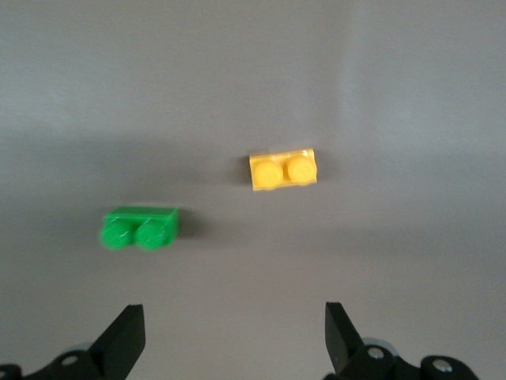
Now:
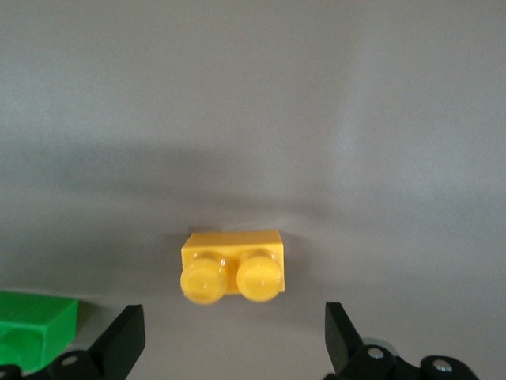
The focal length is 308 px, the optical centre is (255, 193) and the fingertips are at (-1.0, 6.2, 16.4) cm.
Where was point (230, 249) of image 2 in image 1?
[279, 157]
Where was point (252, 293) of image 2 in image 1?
[299, 179]
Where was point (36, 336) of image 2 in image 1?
[162, 223]
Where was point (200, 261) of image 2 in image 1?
[263, 163]
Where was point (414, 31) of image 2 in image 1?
out of view
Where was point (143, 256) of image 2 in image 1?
[219, 174]
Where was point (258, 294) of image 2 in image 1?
[302, 179]
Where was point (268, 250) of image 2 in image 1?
[303, 155]
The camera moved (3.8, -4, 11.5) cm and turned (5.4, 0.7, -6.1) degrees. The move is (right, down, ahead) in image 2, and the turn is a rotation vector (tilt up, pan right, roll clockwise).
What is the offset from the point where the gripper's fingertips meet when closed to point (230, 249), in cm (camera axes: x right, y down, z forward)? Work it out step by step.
Same point in image 1: (279, 157)
Lens distortion: small
Without the rotation = (279, 157) rotated by (-5.4, -0.7, 6.1) degrees = (277, 189)
Shift in y = 189 - 249 = -60 px
Pixels from centre = 189 - 193 = -4 px
Depth = (focal length * move down - pixels from centre * move ahead) / shift = (308 * (-4) - (-4) * 11.5) / (-60) = (-1232 - (-46)) / (-60) = -1186 / (-60) = 19.8 cm
Right of the camera = (x - centre x) * depth / focal length = (230 - 255) * 19.8 / 308 = -1.6 cm
Down from the camera = (y - centre y) * depth / focal length = (249 - 193) * 19.8 / 308 = 3.6 cm
From the fingertips = (right, down, depth) - fingertips = (-1.6, 3.6, 19.8) - (-1.0, 6.2, 16.4) = (-0.6, -2.6, 3.4) cm
Between the fingers? no
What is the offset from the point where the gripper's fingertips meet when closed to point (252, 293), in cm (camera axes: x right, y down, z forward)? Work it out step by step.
Same point in image 1: (299, 179)
Lens distortion: small
Without the rotation = (299, 179) rotated by (-5.4, -0.7, 6.1) degrees = (295, 213)
Shift in y = 213 - 293 = -80 px
Pixels from centre = 213 - 193 = 20 px
Depth = (focal length * move down - pixels from centre * move ahead) / shift = (308 * (-4) - 20 * 11.5) / (-80) = (-1232 - 230) / (-80) = -1462 / (-80) = 18.3 cm
Right of the camera = (x - centre x) * depth / focal length = (252 - 255) * 18.3 / 308 = -0.2 cm
Down from the camera = (y - centre y) * depth / focal length = (293 - 193) * 18.3 / 308 = 5.9 cm
From the fingertips = (right, down, depth) - fingertips = (-0.2, 5.9, 18.3) - (-1.0, 6.2, 16.4) = (0.8, -0.3, 1.9) cm
Between the fingers? no
